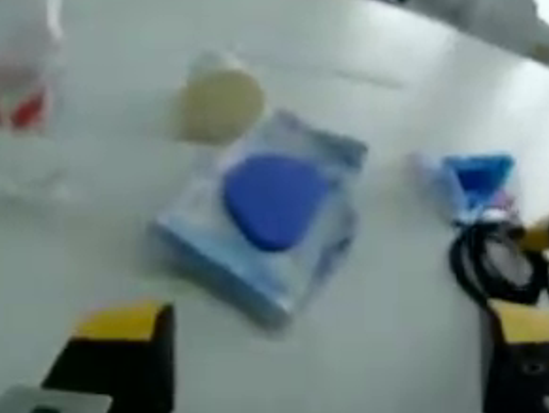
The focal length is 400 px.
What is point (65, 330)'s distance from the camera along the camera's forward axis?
0.634 ft

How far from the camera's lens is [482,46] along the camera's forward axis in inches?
45.86

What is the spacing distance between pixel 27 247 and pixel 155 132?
0.159 meters

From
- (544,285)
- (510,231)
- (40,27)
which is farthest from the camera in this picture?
(510,231)

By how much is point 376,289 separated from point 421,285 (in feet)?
0.139

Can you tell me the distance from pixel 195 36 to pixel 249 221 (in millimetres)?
340

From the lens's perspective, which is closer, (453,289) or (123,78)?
(453,289)

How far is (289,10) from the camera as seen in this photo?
727mm

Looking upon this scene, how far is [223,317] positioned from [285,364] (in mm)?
46

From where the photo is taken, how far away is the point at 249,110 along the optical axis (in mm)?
341

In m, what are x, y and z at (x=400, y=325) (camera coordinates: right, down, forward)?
(0.086, 0.086, 0.264)

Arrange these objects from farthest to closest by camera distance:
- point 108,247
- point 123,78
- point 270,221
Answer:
point 123,78
point 270,221
point 108,247

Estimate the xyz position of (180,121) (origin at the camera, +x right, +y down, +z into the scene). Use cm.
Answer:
(-8.8, -7.6, 35.9)

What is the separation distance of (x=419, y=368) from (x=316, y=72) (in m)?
0.416

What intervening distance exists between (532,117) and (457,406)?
758 millimetres

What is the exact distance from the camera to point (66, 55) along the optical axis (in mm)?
379

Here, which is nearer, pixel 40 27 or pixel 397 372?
pixel 40 27

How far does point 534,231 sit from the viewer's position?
0.323m

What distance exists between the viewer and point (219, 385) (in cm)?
20.2

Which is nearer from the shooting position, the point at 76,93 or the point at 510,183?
the point at 76,93

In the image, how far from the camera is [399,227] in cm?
34.1

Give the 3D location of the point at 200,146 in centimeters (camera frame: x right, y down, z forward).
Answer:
(-6.5, -5.1, 34.3)

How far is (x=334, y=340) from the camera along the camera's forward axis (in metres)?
0.242
